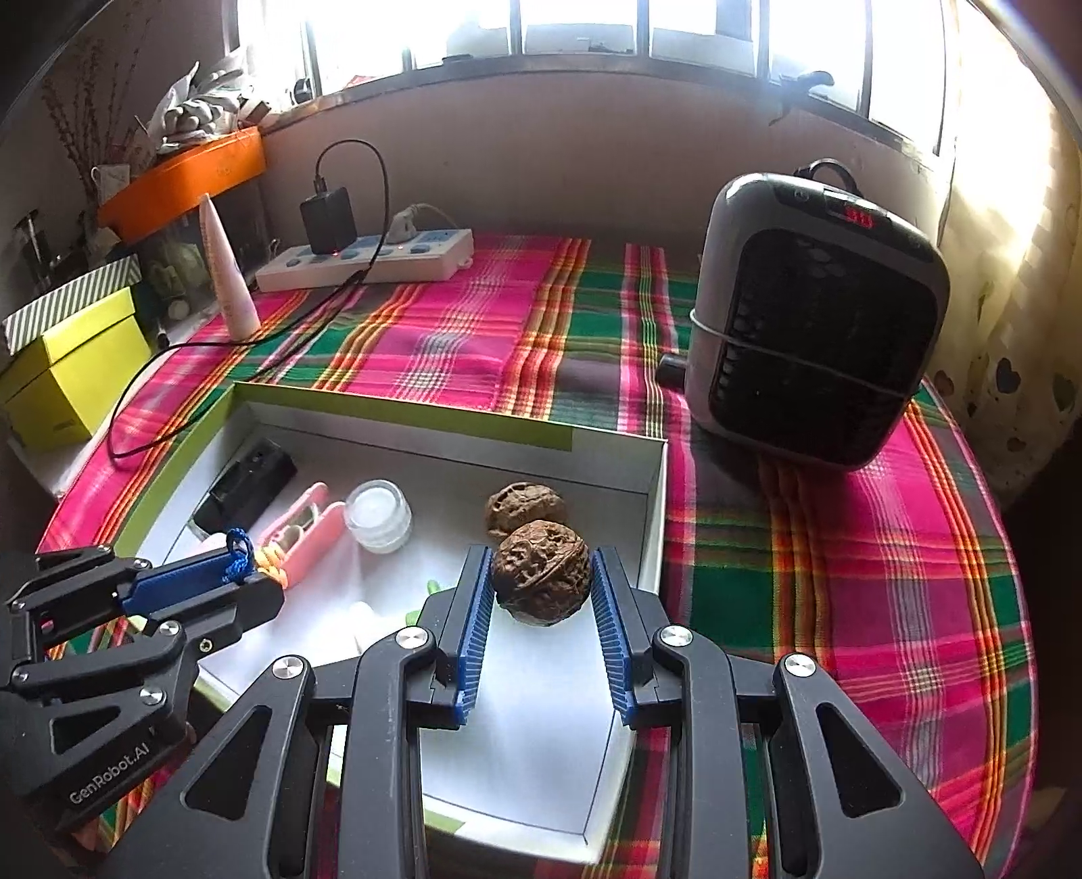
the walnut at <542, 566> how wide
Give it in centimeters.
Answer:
~2.7 centimeters.
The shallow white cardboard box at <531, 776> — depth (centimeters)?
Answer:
~10.7 centimeters.
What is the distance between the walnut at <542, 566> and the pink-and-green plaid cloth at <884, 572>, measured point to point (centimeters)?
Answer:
~17.4 centimeters.
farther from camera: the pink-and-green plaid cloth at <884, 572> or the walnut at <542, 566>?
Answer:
The pink-and-green plaid cloth.
